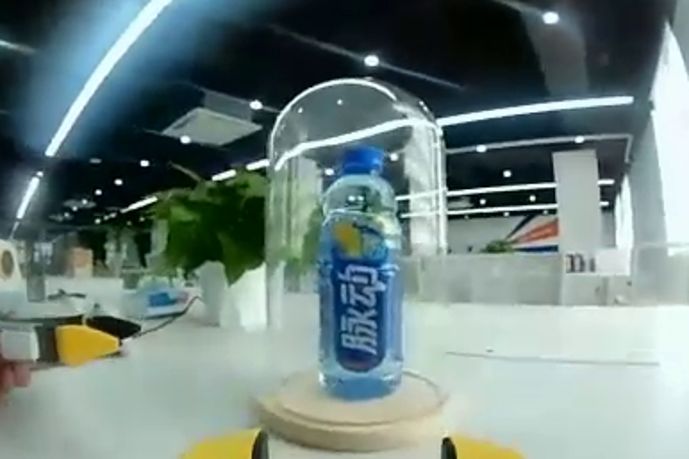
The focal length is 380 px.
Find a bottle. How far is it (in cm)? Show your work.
Position in the image: (359, 252)
Opposite edges: (318, 273), (398, 273)
Apparent size = 398 - 318 = 80 px
Real size ~ 6.5 cm
Distance from the camera = focal length * real size / apparent size = 380 * 6.5 / 80 = 30.9 cm
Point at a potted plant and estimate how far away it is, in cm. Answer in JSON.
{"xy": [216, 218], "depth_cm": 63.3}
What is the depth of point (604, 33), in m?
2.486
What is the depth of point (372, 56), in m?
3.201
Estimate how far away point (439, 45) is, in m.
3.038
